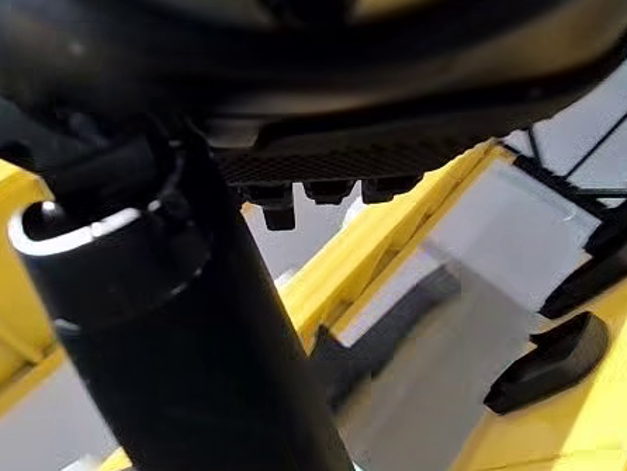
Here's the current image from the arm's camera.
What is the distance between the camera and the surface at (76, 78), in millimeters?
51
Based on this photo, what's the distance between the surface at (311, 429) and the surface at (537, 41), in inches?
2.6
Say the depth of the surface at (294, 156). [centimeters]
6.9
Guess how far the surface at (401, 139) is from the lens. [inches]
2.6
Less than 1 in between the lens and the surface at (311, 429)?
no
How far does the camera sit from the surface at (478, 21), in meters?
0.052
